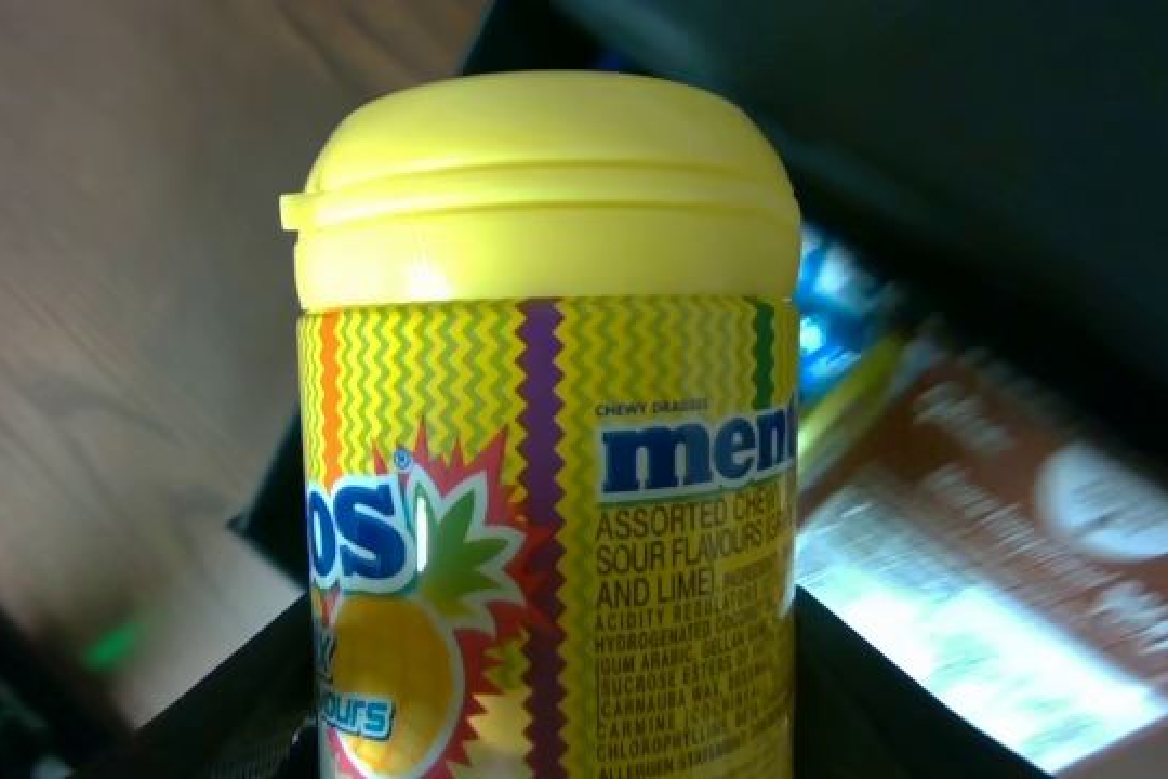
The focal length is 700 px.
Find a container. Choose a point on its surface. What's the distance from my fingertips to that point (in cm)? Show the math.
Where the fingertips would meet: at (541, 644), depth ≈ 9.5 cm
Container: at (541, 217), depth ≈ 6.3 cm
Ahead = object depth − fingertip depth = 6.3 − 9.5 = -3.2 cm
Right of the fingertips ≈ 0.0 cm
Down from the fingertips ≈ -5.0 cm
Distance = √(ahead² + right² + down²) = √((-3.2)² + 0.0² + (-5.0)²) = 5.9 cm
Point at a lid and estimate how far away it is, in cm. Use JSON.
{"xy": [485, 143], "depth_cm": 6.4}
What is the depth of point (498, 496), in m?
0.063
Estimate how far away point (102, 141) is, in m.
0.307
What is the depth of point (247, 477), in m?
0.321
